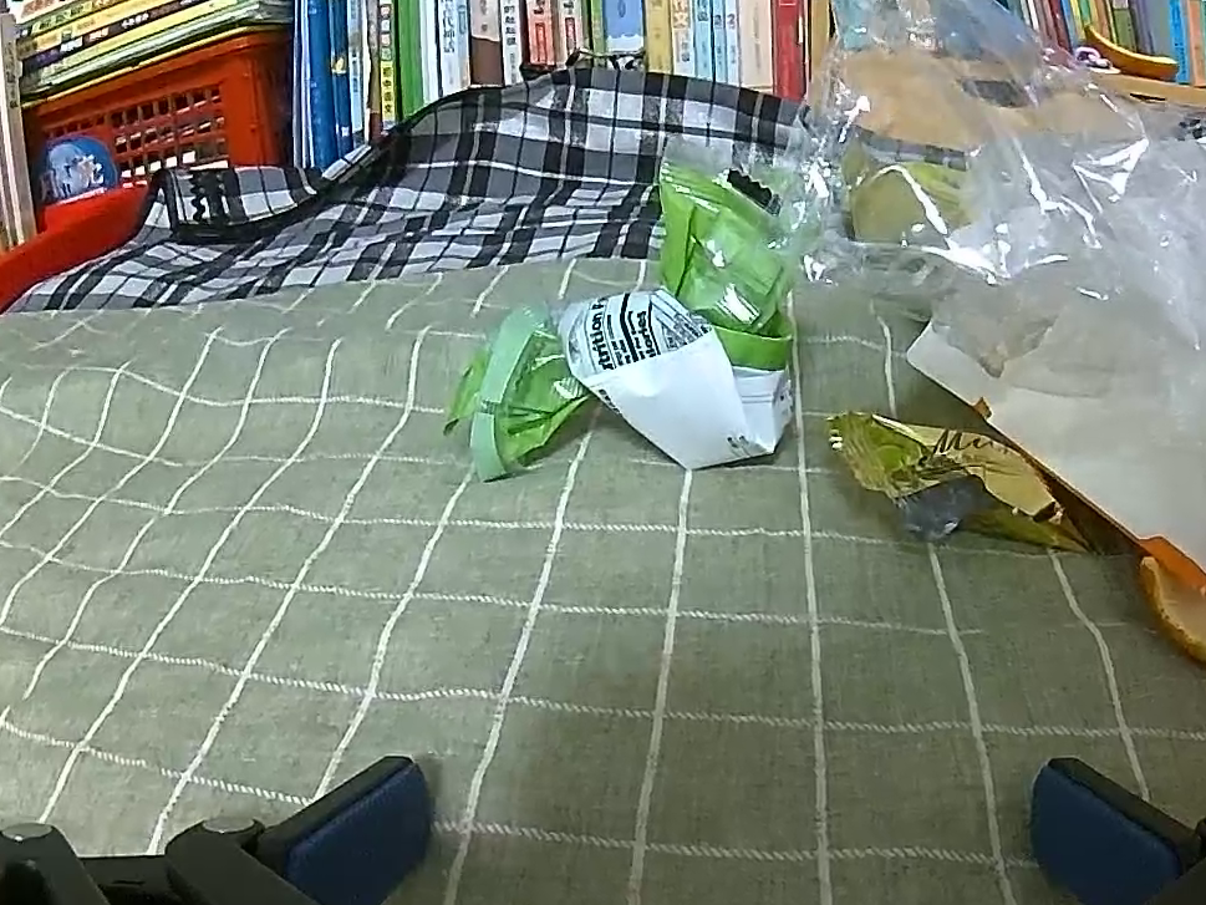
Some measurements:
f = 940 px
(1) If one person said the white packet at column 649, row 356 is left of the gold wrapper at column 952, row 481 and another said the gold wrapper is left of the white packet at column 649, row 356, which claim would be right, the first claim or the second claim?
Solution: the first claim
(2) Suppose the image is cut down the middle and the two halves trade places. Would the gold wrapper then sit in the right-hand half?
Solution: no
